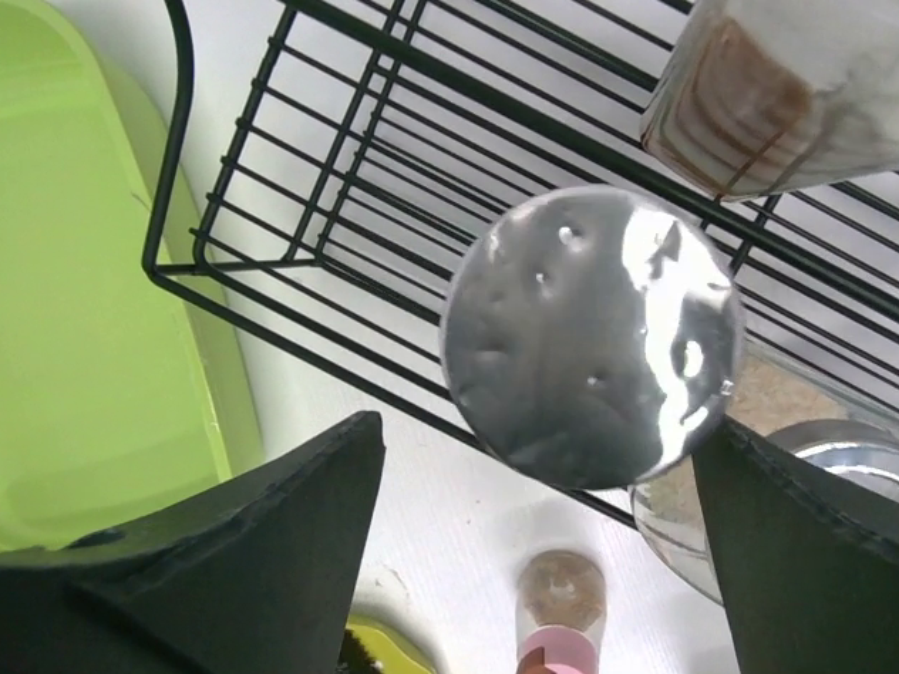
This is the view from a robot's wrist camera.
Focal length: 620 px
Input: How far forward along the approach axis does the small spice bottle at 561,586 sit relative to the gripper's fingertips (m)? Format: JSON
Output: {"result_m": 0.059}
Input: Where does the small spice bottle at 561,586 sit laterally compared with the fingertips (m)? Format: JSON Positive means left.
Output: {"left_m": -0.014}
